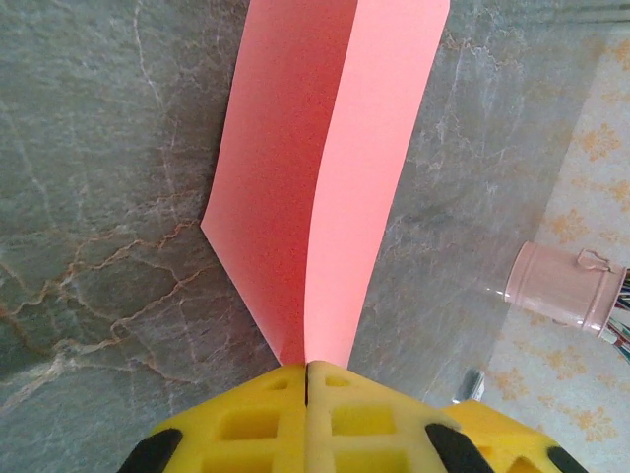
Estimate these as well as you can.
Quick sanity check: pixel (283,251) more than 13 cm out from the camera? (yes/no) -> No
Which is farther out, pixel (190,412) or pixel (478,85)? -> That's pixel (478,85).
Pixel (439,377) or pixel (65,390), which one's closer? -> That would be pixel (65,390).
